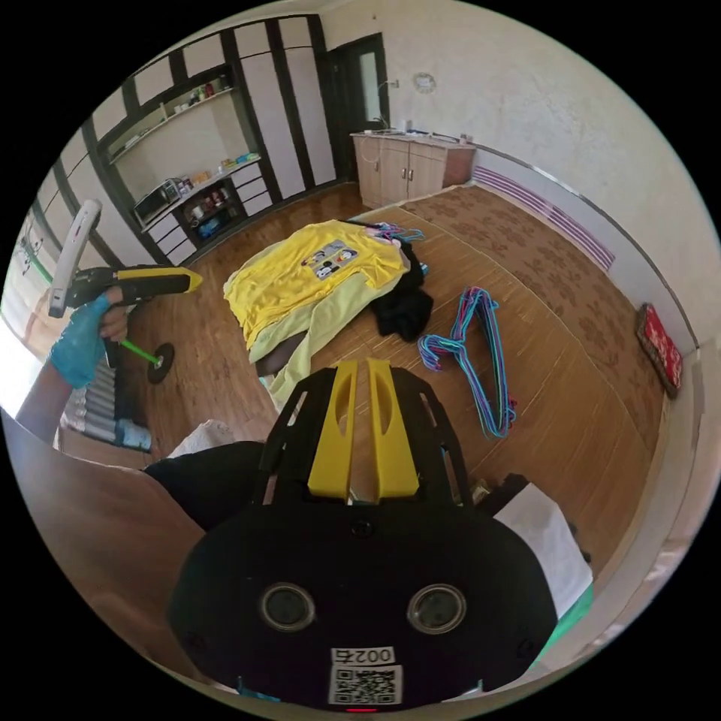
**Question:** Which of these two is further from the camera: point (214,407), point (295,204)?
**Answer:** Point (295,204), I'd say.

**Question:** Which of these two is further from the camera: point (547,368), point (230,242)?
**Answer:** Point (230,242), I'd say.

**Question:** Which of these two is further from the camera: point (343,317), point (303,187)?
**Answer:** Point (303,187), I'd say.

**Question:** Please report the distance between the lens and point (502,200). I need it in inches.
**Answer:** That's 44.0 in.

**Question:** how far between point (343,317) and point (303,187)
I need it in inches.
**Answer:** It's about 104.7 in.

